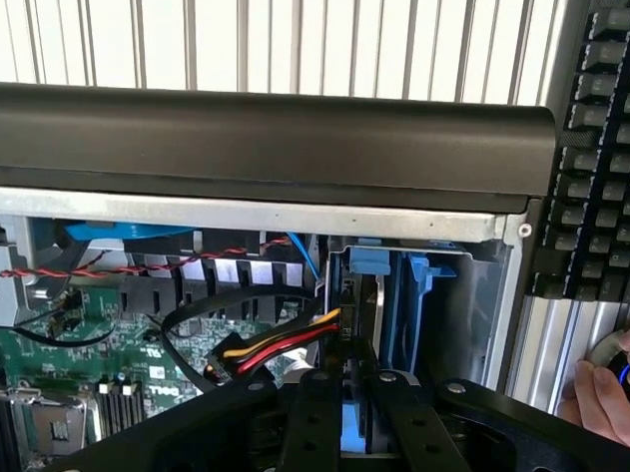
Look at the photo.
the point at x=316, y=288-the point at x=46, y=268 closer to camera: The point at x=46, y=268.
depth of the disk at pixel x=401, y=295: 21 centimetres.
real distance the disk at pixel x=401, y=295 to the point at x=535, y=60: 22 centimetres.
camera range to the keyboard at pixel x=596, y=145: 27 centimetres.
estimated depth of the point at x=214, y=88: 30 centimetres.
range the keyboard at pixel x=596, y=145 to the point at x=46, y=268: 33 centimetres.
